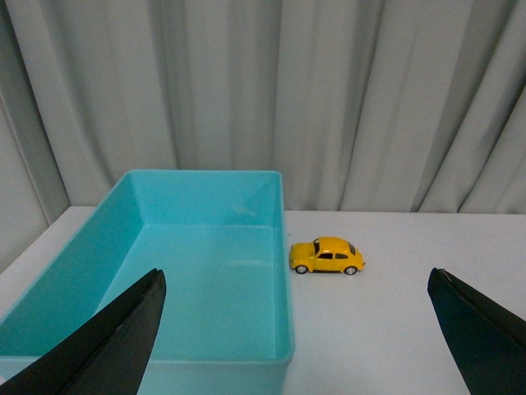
> How far is the bin at (205, 280) in front of your fingers, counting only the direction they point (centimetres)? Roughly is fine. Don't use digits.
Twenty-six centimetres.
> What translation, sideways and vertical only, points the jaws at the bin at (205, 280) (centimetres)? Roughly is fine. Don't use digits.
Left nine centimetres and down twenty-five centimetres.
